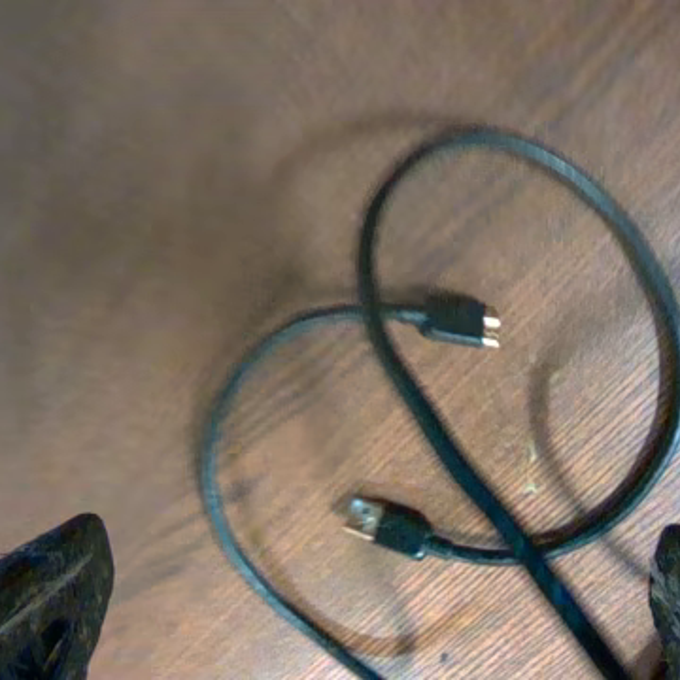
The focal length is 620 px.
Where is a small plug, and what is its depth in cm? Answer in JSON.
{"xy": [390, 526], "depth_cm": 23.3}
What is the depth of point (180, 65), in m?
0.221
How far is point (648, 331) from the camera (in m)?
0.207
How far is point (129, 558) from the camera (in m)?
0.263
